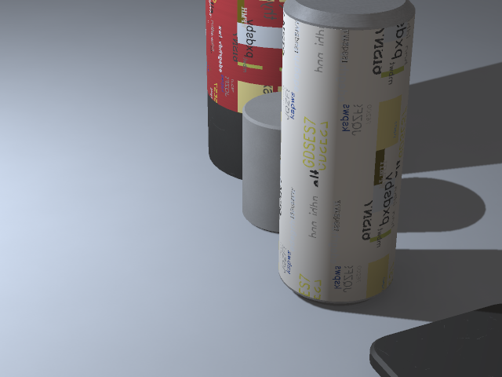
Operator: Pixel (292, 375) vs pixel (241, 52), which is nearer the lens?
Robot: Pixel (292, 375) is nearer.
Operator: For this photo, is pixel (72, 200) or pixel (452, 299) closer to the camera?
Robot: Pixel (452, 299).
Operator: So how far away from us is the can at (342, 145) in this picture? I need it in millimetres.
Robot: About 398 mm from the camera.
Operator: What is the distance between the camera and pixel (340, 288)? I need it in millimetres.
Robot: Close to 429 mm.
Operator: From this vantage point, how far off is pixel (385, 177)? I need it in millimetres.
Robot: I'd say 411 mm.
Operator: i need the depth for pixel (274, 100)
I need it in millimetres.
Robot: Pixel (274, 100) sits about 497 mm away.
